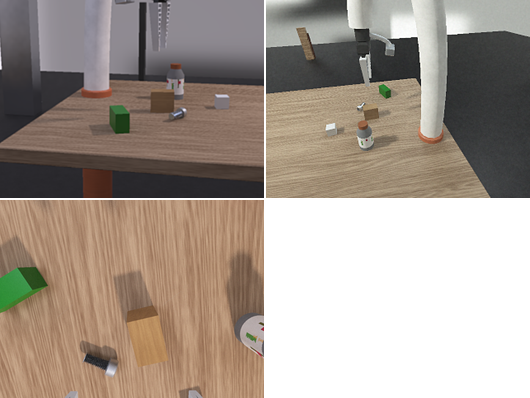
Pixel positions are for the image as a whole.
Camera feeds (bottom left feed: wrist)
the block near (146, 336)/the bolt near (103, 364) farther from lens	the bolt
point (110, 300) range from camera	26.5 centimeters
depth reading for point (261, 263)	25.6 centimeters
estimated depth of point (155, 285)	26.1 centimeters
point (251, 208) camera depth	24.3 centimeters
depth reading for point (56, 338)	27.5 centimeters
